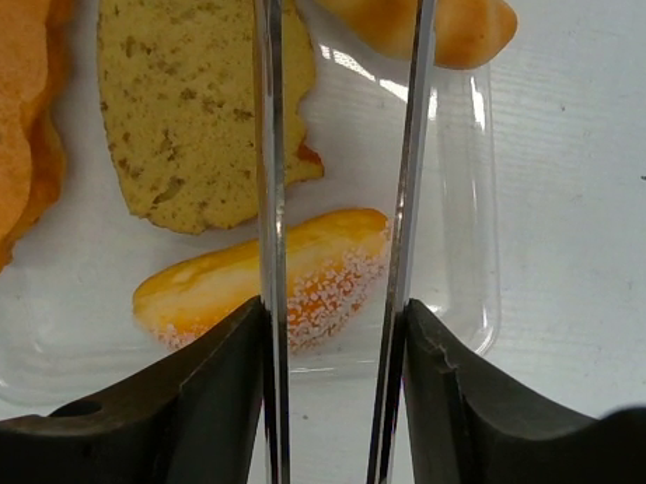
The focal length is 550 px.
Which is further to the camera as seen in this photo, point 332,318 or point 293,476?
point 293,476

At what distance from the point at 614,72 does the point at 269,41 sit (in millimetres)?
152

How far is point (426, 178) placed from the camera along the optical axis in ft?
0.83

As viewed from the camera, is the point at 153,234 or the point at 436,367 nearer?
the point at 436,367

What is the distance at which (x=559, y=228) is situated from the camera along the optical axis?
0.827 ft

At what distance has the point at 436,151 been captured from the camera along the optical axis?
24.9 cm

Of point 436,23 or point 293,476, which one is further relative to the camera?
point 293,476

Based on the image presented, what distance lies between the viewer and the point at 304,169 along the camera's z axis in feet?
0.76

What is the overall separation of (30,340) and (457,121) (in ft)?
0.77

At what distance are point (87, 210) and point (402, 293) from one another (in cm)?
15.3

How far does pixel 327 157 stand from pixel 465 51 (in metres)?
0.09

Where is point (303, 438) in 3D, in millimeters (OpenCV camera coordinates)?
(-10, 102, 282)

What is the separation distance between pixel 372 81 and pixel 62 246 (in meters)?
0.17

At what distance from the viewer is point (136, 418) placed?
7.0 cm

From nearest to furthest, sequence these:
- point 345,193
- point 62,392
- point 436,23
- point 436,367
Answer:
1. point 436,367
2. point 436,23
3. point 345,193
4. point 62,392

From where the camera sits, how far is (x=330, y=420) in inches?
10.99

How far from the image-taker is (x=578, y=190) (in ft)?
0.81

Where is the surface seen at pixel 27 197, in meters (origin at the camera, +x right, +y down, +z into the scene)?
(-0.116, -0.017, 0.222)

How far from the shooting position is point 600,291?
256mm

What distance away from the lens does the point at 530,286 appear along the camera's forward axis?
0.26 m

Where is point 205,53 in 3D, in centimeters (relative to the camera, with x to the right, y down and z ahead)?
(-4.7, -7.5, 22.4)

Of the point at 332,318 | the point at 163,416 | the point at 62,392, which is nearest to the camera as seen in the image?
the point at 163,416

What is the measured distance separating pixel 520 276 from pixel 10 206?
222mm
